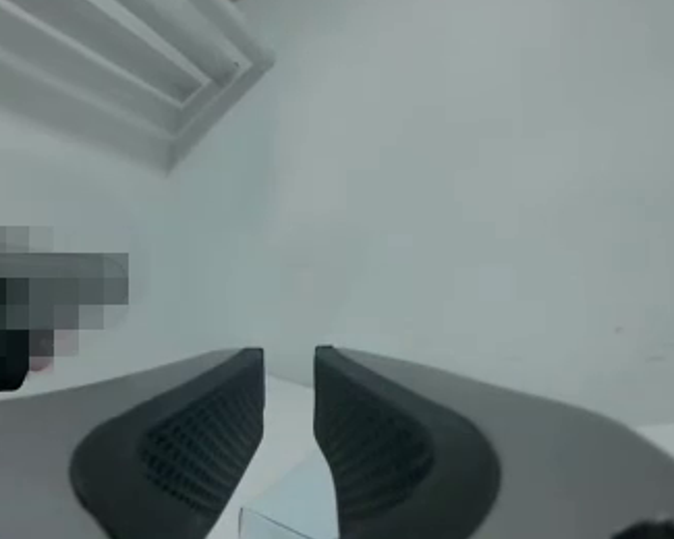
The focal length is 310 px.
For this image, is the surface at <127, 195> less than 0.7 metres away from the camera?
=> No
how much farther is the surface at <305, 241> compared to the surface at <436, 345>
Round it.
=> 0.13 metres
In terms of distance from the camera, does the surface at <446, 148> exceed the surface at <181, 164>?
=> No
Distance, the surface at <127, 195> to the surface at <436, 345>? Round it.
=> 1.19 metres
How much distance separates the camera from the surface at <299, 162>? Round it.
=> 0.98 metres
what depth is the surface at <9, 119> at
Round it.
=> 0.57 metres
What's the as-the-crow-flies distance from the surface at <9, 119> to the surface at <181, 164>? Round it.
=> 0.69 metres
